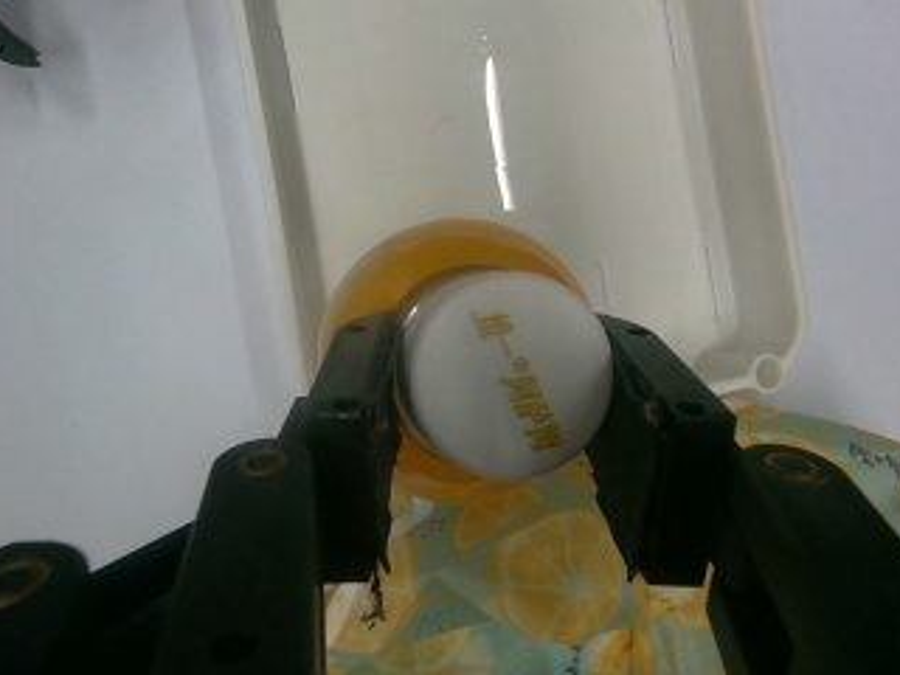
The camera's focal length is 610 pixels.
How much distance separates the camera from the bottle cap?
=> Along the camera's viewing axis, the bottle cap is 0.091 meters out.
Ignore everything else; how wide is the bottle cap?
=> A gripper closing on the bottle cap needs an opening of about 0.032 meters.
